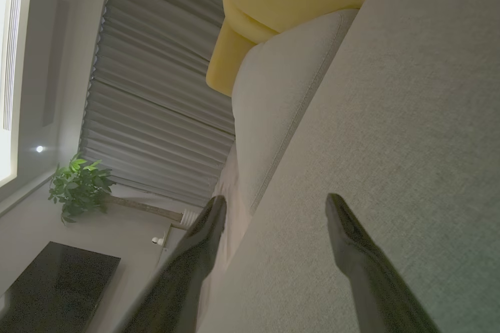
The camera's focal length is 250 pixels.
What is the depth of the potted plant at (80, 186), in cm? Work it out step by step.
Physical span ≈ 66.5 cm
Opposite edges: (71, 159), (88, 210)
Span in pixels = √((88 - 71)² + (210 - 159)²) = 54 px
Depth = focal length × physical span / span in pixels = 250 × 66.5 / 54 = 307.9 cm
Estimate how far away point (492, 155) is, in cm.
12.0
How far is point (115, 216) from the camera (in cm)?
322.6
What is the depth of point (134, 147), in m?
3.647
